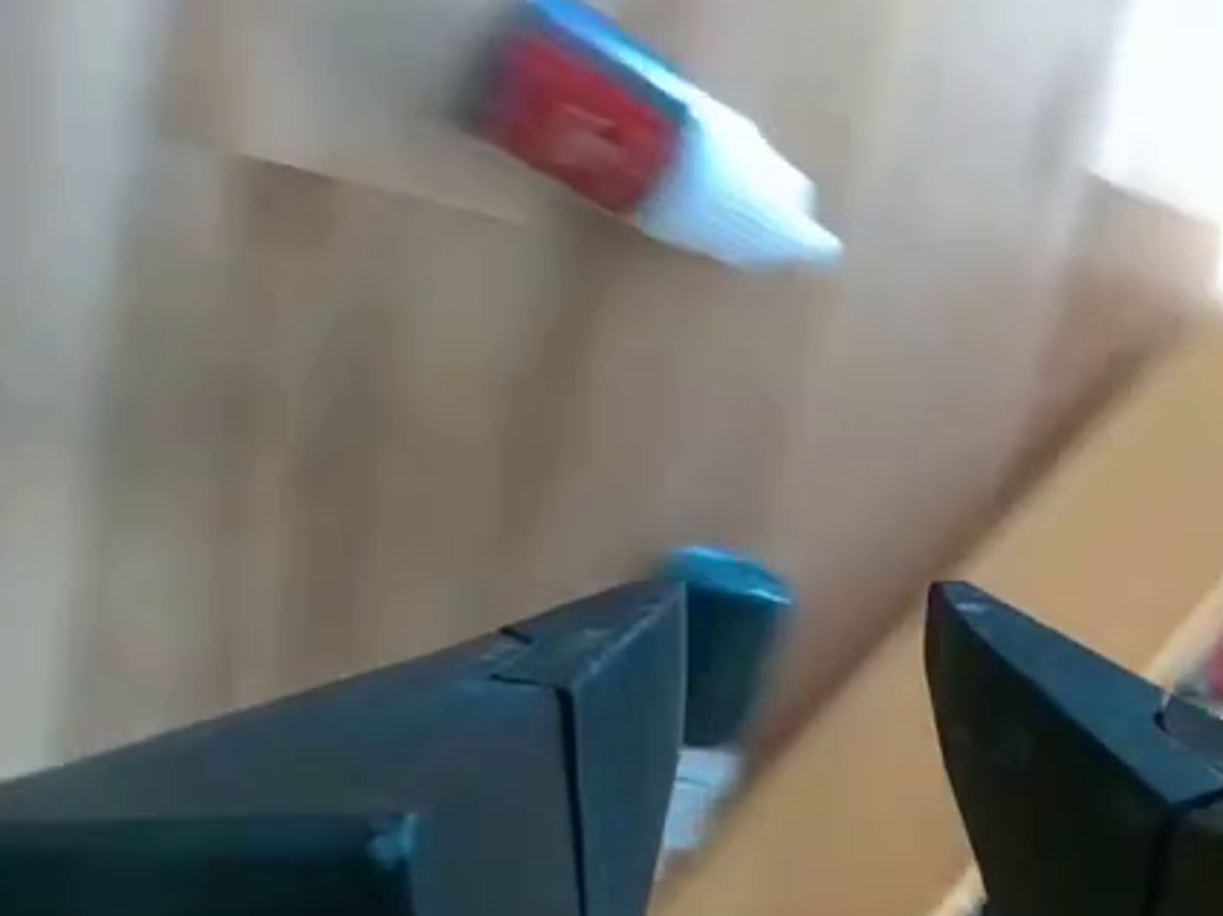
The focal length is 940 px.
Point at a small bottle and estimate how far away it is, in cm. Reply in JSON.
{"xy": [585, 105], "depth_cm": 9.9}
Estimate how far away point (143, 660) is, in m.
0.109
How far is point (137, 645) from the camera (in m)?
0.109
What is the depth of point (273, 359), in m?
0.107
